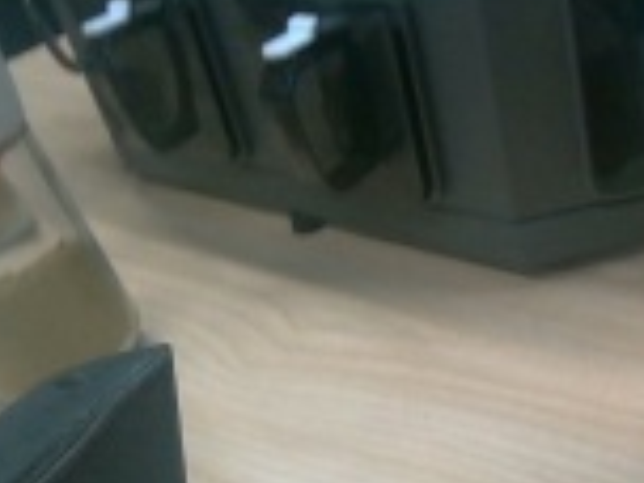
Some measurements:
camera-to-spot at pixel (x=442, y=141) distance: 0.392 m
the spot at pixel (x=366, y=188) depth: 0.449 m
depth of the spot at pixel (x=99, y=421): 0.079 m
